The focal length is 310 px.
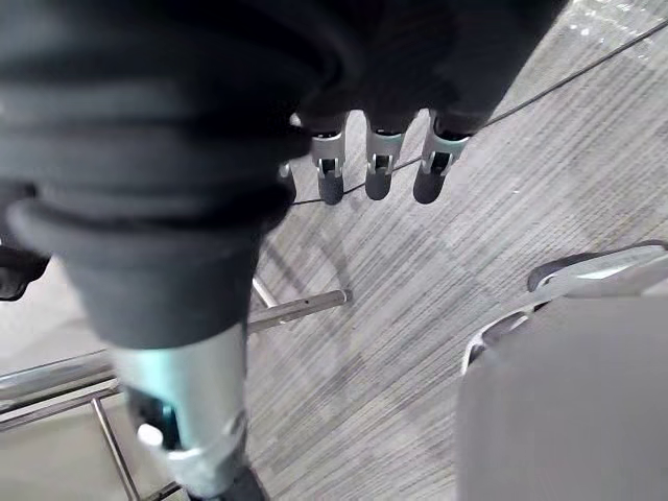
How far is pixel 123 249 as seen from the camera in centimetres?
5.2

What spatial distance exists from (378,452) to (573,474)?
0.671 metres

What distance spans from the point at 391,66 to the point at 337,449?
0.879m

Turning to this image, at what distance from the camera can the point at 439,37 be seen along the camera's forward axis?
62 mm

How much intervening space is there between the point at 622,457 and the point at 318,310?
545 millimetres

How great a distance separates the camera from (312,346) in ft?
2.604

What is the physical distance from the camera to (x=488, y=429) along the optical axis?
0.204 m

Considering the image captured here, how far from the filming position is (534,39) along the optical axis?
6.6 centimetres

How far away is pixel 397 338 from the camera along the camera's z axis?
2.158 ft

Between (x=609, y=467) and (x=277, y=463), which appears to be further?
(x=277, y=463)

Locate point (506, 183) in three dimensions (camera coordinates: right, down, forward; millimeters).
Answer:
(295, -130, 512)

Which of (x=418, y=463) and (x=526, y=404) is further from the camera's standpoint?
(x=418, y=463)

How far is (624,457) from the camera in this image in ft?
0.404

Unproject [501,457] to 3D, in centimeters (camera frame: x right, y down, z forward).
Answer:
(10.1, 11.1, 18.0)

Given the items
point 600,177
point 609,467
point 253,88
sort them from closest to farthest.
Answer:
point 253,88, point 609,467, point 600,177

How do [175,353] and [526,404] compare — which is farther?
[526,404]

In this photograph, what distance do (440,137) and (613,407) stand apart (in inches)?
5.58

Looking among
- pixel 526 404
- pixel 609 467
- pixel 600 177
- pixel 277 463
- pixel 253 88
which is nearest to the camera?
pixel 253 88

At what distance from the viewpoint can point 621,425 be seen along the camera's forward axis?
13.1cm

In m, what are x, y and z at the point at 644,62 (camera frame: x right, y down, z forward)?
(0.428, -0.269, 0.407)

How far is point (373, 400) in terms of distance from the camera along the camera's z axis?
71.0cm

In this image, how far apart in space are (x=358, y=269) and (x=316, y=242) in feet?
0.414

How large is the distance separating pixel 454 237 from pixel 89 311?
58.0 centimetres
